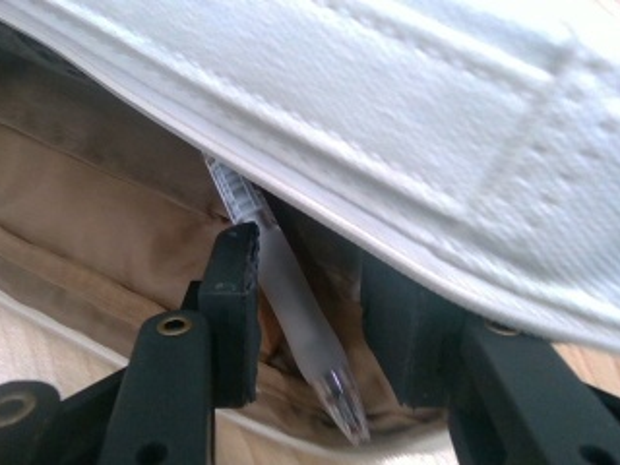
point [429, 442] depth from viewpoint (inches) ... 3.8
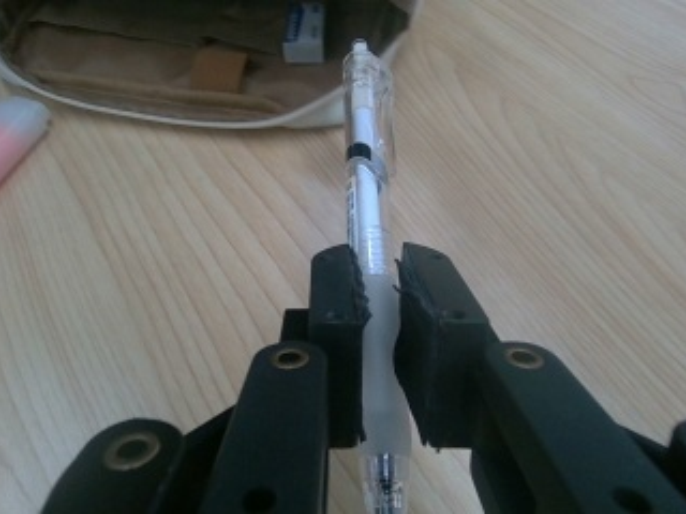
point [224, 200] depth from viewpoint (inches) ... 7.6
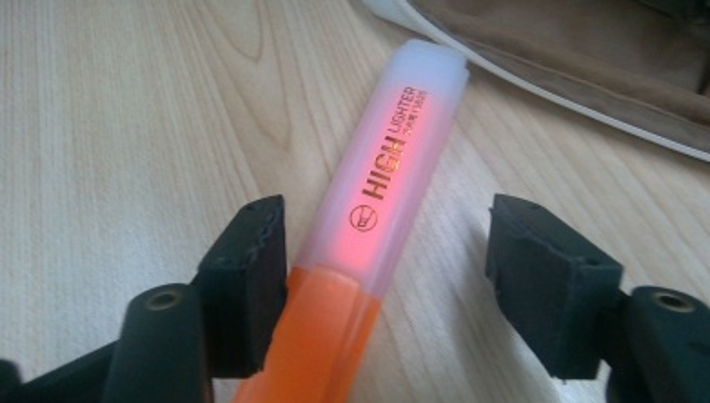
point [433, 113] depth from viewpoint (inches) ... 4.5
